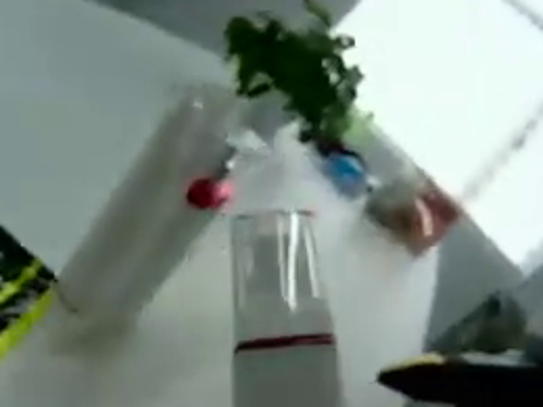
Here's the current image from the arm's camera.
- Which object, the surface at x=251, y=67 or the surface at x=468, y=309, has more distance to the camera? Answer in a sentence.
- Of the surface at x=251, y=67 and the surface at x=468, y=309, the camera is farther from the surface at x=468, y=309.
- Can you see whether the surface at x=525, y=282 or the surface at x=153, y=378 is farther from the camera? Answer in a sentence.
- Checking the surface at x=525, y=282 against the surface at x=153, y=378, the farther from the camera turns out to be the surface at x=525, y=282.
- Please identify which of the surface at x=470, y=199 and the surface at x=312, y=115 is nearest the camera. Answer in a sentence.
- In the depth comparison of the surface at x=470, y=199 and the surface at x=312, y=115, the closer one is the surface at x=312, y=115.
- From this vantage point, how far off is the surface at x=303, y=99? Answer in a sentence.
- The image puts the surface at x=303, y=99 at a depth of 982 mm.
